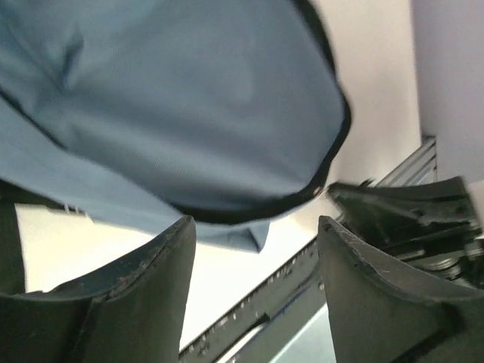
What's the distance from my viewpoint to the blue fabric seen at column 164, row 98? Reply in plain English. Looking through the camera, the blue fabric seen at column 164, row 98 is about 245 millimeters away.
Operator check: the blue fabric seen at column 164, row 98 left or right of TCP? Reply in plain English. To center on the blue fabric seen at column 164, row 98, the arm must translate left.
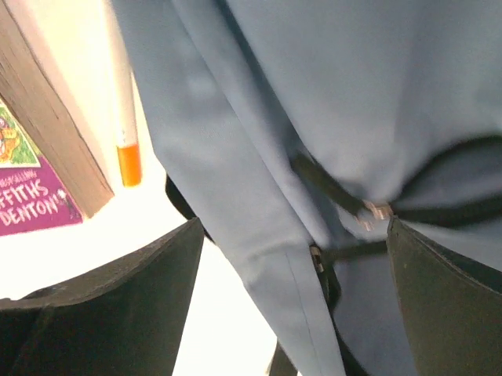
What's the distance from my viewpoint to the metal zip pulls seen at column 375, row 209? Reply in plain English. Looking through the camera, the metal zip pulls seen at column 375, row 209 is about 190 millimeters away.
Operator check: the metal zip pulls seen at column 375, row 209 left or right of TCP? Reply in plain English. To center on the metal zip pulls seen at column 375, row 209, the arm must translate right.
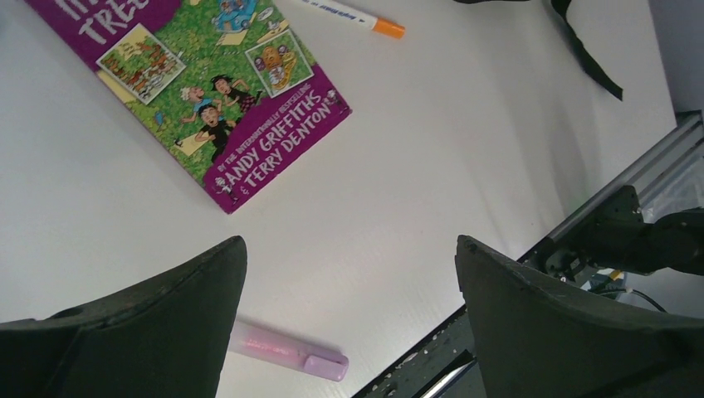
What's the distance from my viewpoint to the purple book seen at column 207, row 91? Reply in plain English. Looking through the camera, the purple book seen at column 207, row 91 is about 257 millimeters away.
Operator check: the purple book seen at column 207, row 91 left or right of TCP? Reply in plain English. To center on the purple book seen at column 207, row 91, the arm must translate left.
